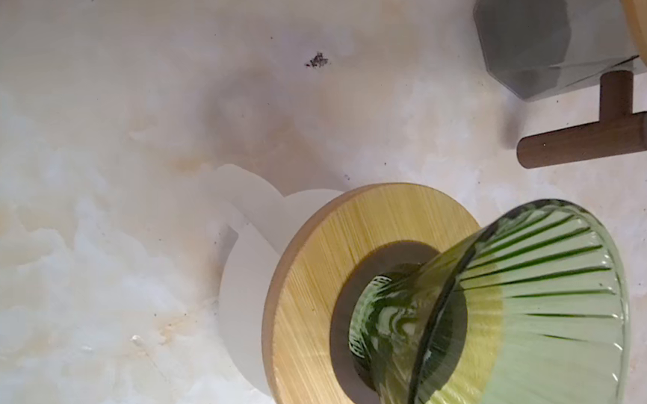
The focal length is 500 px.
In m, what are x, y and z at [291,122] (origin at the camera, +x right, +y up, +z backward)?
(-0.015, 0.038, -0.265)

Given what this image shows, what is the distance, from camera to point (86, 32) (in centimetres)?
22.7

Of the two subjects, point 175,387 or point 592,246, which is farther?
point 175,387

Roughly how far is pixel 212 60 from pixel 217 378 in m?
0.145

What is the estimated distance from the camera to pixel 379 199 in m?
0.175

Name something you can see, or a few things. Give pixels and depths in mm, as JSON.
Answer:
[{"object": "wooden disc", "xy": [319, 337], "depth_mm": 167}]

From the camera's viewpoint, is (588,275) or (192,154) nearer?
(588,275)

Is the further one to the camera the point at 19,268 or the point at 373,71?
the point at 373,71

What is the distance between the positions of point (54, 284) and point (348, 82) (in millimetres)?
168

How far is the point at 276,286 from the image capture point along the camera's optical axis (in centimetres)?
16.7

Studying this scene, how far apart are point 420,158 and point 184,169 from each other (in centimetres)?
13.6

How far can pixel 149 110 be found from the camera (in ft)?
0.778

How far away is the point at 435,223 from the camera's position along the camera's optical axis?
185 mm

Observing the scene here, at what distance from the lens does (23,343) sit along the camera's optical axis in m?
0.218

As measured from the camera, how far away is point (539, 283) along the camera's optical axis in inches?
6.48

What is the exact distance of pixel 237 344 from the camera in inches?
9.66

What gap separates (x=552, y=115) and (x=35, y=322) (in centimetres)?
32.6

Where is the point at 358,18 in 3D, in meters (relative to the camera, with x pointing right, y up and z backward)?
(0.021, 0.093, -0.280)
